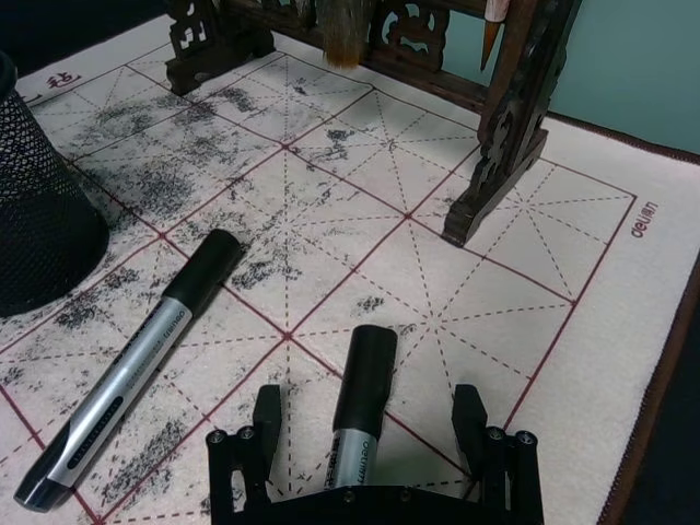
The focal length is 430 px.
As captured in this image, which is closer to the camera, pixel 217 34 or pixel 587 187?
pixel 587 187

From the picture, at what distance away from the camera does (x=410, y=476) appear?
0.544 ft

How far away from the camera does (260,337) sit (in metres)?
0.204

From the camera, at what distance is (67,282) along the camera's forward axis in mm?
219

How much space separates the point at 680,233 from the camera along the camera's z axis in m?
0.238

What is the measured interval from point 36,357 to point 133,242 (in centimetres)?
7.4

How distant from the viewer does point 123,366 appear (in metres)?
0.180

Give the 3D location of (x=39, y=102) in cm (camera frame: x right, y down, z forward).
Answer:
(-24.0, -12.5, 33.4)

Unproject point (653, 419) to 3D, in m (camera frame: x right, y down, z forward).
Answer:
(0.124, 0.064, 0.172)

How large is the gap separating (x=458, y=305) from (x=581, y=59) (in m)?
0.201

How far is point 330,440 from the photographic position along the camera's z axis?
175 millimetres

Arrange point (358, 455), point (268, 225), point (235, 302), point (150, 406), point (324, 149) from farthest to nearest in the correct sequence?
point (324, 149) > point (268, 225) > point (235, 302) > point (150, 406) > point (358, 455)

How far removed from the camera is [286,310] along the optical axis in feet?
0.698

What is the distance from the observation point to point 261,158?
0.285 m

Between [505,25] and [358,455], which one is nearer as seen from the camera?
[358,455]

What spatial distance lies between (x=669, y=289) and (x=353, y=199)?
17.3cm

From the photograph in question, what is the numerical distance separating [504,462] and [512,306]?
0.097 meters

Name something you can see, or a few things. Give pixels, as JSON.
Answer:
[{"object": "black mesh pen holder", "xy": [33, 209]}]
